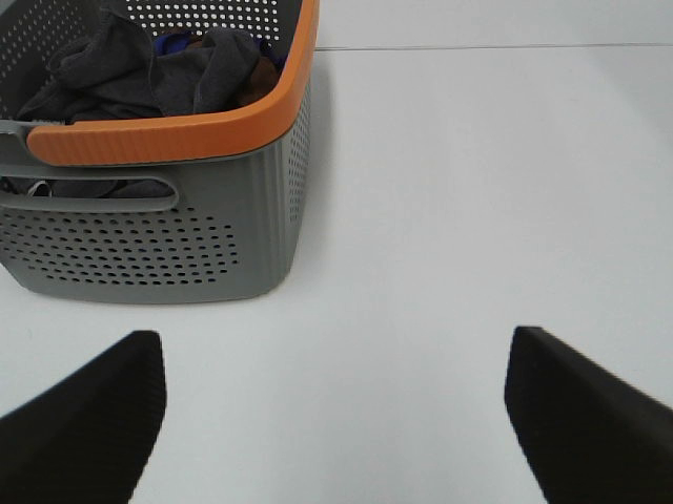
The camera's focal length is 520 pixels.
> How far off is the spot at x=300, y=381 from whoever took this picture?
385 mm
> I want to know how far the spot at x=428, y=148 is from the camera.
566 mm
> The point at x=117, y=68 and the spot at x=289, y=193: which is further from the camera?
The point at x=117, y=68
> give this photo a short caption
laundry basket on a white surface
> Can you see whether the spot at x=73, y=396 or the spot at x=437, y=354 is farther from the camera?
The spot at x=437, y=354
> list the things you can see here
basket, dark fabric items, white surface, two dark gripper tips
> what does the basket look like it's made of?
it looks like it's made of plastic.
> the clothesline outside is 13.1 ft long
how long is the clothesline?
13.1 ft
